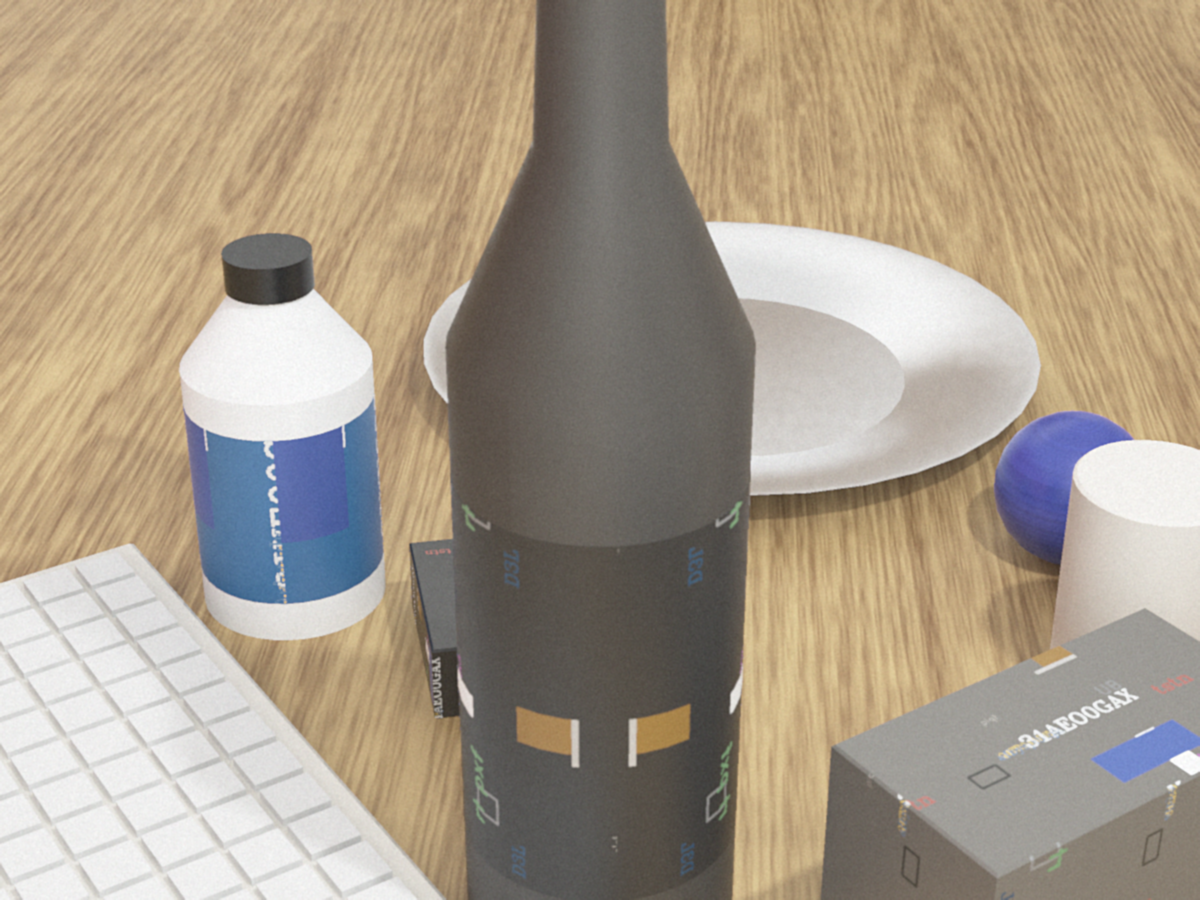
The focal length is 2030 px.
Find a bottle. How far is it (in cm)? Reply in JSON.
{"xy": [283, 451], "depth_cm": 67.6}
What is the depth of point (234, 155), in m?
1.123
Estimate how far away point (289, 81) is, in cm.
123.2
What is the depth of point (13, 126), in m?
1.163
